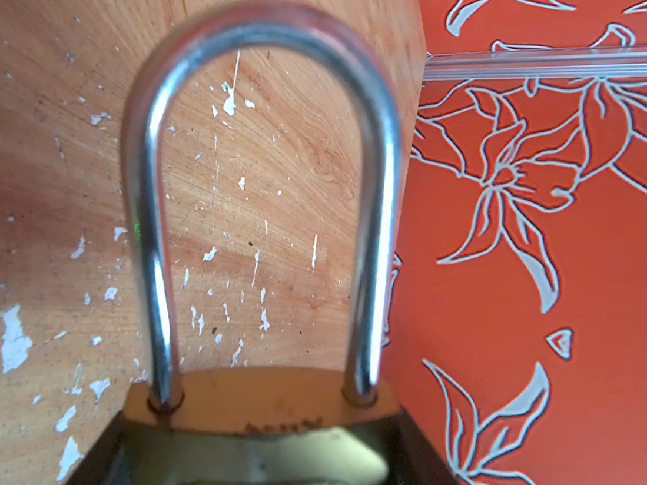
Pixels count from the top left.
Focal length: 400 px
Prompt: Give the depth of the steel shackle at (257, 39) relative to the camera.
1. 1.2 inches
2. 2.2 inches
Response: 2.

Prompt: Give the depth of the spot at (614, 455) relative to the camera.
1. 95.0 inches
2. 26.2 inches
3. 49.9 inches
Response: 2.

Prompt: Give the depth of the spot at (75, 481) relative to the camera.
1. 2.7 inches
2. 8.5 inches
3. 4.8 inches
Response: 1.

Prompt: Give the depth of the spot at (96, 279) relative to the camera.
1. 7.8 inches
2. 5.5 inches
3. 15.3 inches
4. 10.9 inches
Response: 2.

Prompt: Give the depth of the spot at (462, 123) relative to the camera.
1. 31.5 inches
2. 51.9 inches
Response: 1.

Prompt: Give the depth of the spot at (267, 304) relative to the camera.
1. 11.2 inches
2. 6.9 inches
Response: 1.

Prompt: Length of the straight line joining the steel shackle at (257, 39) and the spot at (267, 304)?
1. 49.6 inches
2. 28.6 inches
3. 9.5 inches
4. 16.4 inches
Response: 3.

